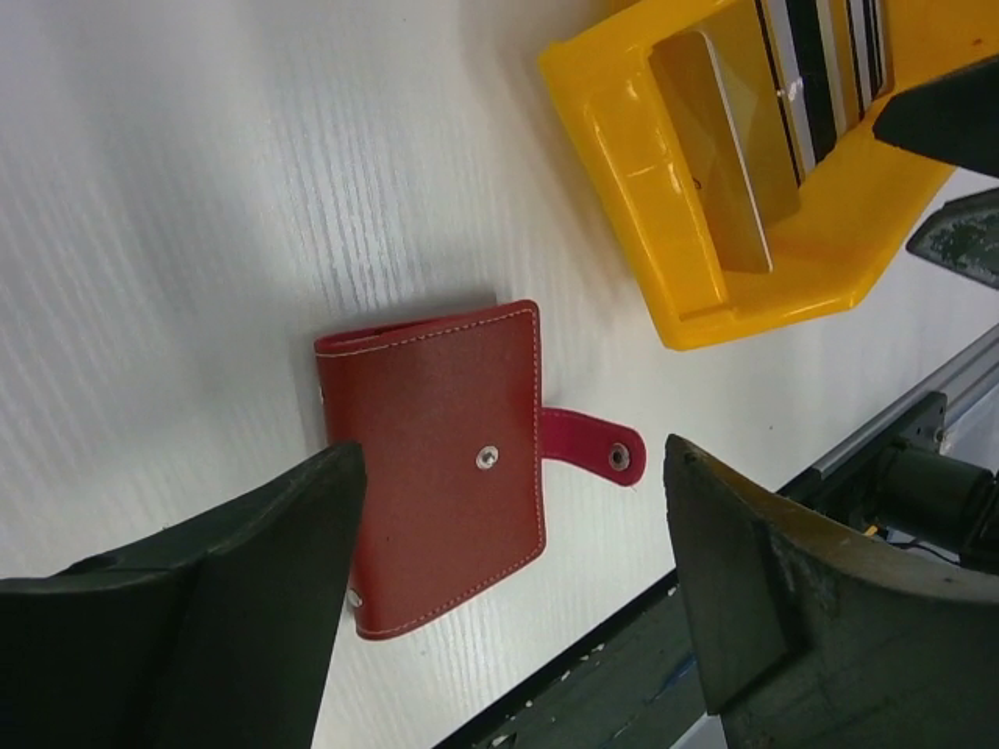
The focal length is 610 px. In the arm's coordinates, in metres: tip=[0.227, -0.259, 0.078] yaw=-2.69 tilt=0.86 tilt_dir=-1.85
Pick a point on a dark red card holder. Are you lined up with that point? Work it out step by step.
Dark red card holder: at (439, 397)
Where the gripper would land if it went straight down: (414, 404)
Gap right in the picture ≈ 0.009 m
Gap up in the picture ≈ 0.000 m
Picture right, in the arm's axes = (cos(yaw), sin(yaw)) = (cos(-2.69), sin(-2.69)) = (-0.900, -0.436)
Picture up, in the arm's axes = (-sin(yaw), cos(yaw)) = (0.436, -0.900)
Move = gap right · picture right + gap up · picture up = 0.009 · (-0.900, -0.436) + 0.000 · (0.436, -0.900) = (-0.008, -0.004) m
Goal = tip + move = (0.227, -0.259) + (-0.008, -0.004) = (0.219, -0.263) m
Distance to move = √((-0.008)² + (-0.004)²) = 0.009 m
Lined up (within 0.02 m)? 0.009 < 0.02, so yes
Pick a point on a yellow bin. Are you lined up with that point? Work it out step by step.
Yellow bin: at (746, 237)
Where the gripper would land if it went straight down: (414, 404)
Gap right in the picture ≈ 0.109 m
Gap up in the picture ≈ 0.047 m
Picture right, in the arm's axes = (cos(yaw), sin(yaw)) = (cos(-2.69), sin(-2.69)) = (-0.900, -0.436)
Picture up, in the arm's axes = (-sin(yaw), cos(yaw)) = (0.436, -0.900)
Move = gap right · picture right + gap up · picture up = 0.109 · (-0.900, -0.436) + 0.047 · (0.436, -0.900) = (-0.078, -0.090) m
Goal = tip + move = (0.227, -0.259) + (-0.078, -0.090) = (0.149, -0.349) m
Distance to move = √((-0.078)² + (-0.090)²) = 0.119 m
Lined up (within 0.02 m)? 0.119 ≥ 0.02, so no
